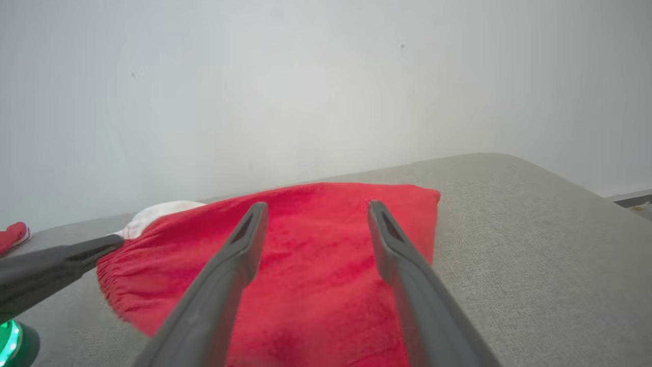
Query: is the spot at pixel (198, 141) more distant from the lens than the spot at pixel (405, 271)
(Y/N)
Result: Y.
Query: What's the front-to-back distance from the spot at pixel (123, 276) to the spot at pixel (549, 150), relative to the camera?
Result: Roughly 17.1 inches.
Query: What's the camera's distance to the spot at pixel (379, 78)?
Result: Roughly 20.2 inches.
Query: Of the spot at pixel (239, 254) and the spot at pixel (356, 92), which is a longer way from the camera?
Result: The spot at pixel (356, 92).
Query: How much is the distance from the spot at pixel (405, 271) to the spot at pixel (549, 150)?
Result: Roughly 29.1 inches.
